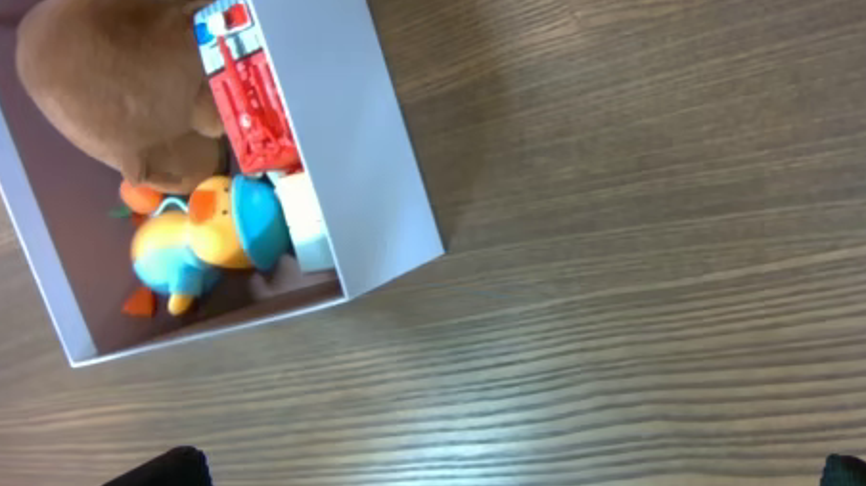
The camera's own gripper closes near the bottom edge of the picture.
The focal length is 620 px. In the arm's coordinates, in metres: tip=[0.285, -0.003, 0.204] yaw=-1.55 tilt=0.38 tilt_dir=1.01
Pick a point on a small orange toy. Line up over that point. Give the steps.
Small orange toy: pixel (142, 198)
Going straight down, the gripper lands at: (660, 232)
Gap right in the image: about -0.277 m
Gap up in the image: about 0.009 m
Image right, in the arm's axes = (cos(yaw), sin(yaw)) = (cos(-1.55), sin(-1.55)) = (0.021, -1.000)
Image up, in the arm's axes = (-sin(yaw), cos(yaw)) = (1.000, 0.021)
Move = gap right * image right + gap up * image up = -0.277 * (0.021, -1.000) + 0.009 * (1.000, 0.021) = (0.003, 0.277) m
Target = tip + move = (0.285, -0.003) + (0.003, 0.277) = (0.288, 0.274) m
Distance to move = sqrt(0.003^2 + 0.277^2) = 0.277 m
Already lined up (within 0.02 m)? 0.277 >= 0.02, so no
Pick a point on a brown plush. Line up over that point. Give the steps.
Brown plush: pixel (108, 54)
Going straight down, the gripper lands at: (660, 232)
Gap right in the image: about -0.243 m
Gap up in the image: about 0.081 m
Image right, in the arm's axes = (cos(yaw), sin(yaw)) = (cos(-1.55), sin(-1.55)) = (0.021, -1.000)
Image up, in the arm's axes = (-sin(yaw), cos(yaw)) = (1.000, 0.021)
Move = gap right * image right + gap up * image up = -0.243 * (0.021, -1.000) + 0.081 * (1.000, 0.021) = (0.076, 0.245) m
Target = tip + move = (0.285, -0.003) + (0.076, 0.245) = (0.361, 0.242) m
Distance to move = sqrt(0.076^2 + 0.245^2) = 0.257 m
Already lined up (within 0.02 m)? 0.257 >= 0.02, so no
